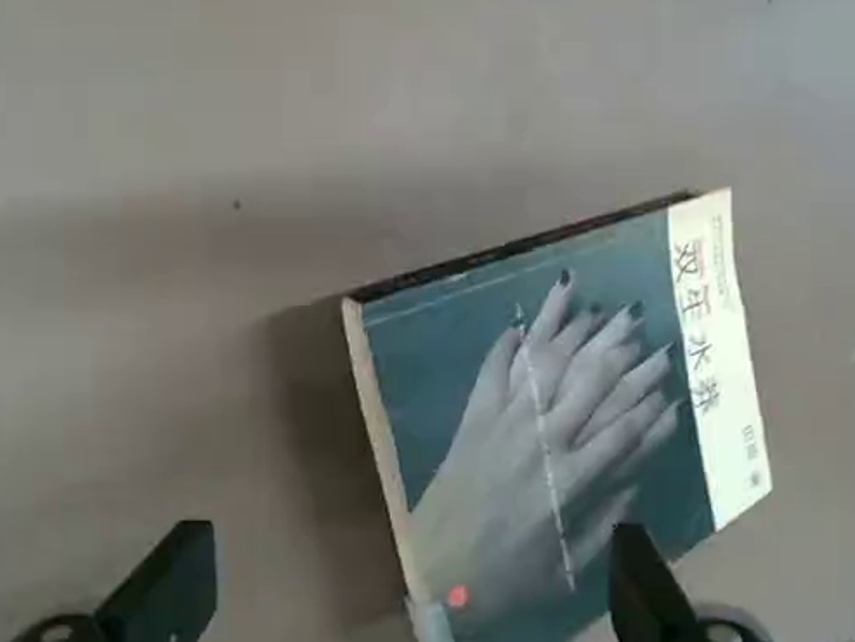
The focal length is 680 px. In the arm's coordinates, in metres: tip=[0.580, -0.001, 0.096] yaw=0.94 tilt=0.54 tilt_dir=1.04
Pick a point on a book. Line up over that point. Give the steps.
Book: pixel (555, 382)
Where the gripper would land: (291, 438)
Offset right in the picture: about 0.101 m
Offset up in the picture: about 0.014 m
Picture right, in the arm's axes = (cos(yaw), sin(yaw)) = (cos(0.94), sin(0.94)) = (0.590, 0.808)
Picture up, in the arm's axes = (-sin(yaw), cos(yaw)) = (-0.808, 0.590)
Move = offset right * picture right + offset up * picture up = 0.101 * (0.590, 0.808) + 0.014 * (-0.808, 0.590) = (0.048, 0.090) m
Goal = tip + move = (0.580, -0.001) + (0.048, 0.090) = (0.628, 0.089) m
Distance to move = sqrt(0.048^2 + 0.090^2) = 0.102 m
Lined up to begin with (within 0.02 m)? 0.102 >= 0.02, so no
